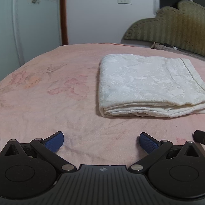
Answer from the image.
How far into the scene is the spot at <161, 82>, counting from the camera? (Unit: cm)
roughly 20.1 cm
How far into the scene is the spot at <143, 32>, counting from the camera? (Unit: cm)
roughly 116.7 cm
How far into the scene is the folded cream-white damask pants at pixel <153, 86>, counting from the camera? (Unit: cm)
roughly 18.8 cm
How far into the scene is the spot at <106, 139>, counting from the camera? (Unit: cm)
roughly 13.9 cm
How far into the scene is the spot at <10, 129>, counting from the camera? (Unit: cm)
roughly 14.0 cm
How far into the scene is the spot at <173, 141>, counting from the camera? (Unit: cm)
roughly 13.2 cm
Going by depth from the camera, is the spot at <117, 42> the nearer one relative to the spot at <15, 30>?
no
